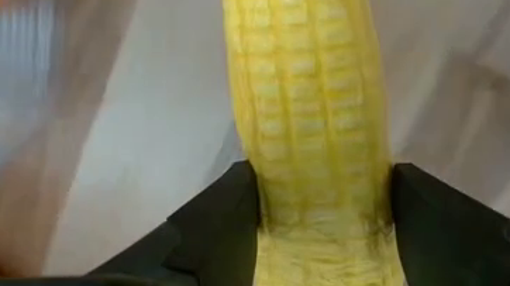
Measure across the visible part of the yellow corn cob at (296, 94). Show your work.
Real span ≈ 3.4 cm
Edges: (233, 103), (384, 84)
Apparent span = √((384 - 233)² + (103 - 84)²) = 152 px
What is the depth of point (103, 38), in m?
0.151
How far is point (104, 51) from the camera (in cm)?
15.2
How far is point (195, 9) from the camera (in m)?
0.143
